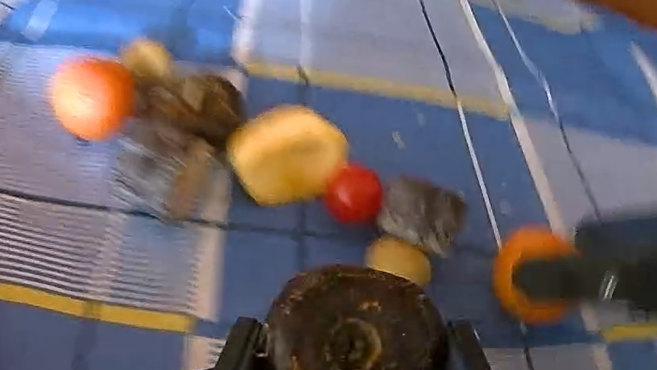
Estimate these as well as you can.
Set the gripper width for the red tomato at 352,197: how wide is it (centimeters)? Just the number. 2
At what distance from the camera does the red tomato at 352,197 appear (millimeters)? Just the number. 204
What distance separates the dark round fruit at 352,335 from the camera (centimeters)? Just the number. 10
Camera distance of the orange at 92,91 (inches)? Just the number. 7
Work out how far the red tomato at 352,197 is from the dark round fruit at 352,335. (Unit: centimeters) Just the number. 10
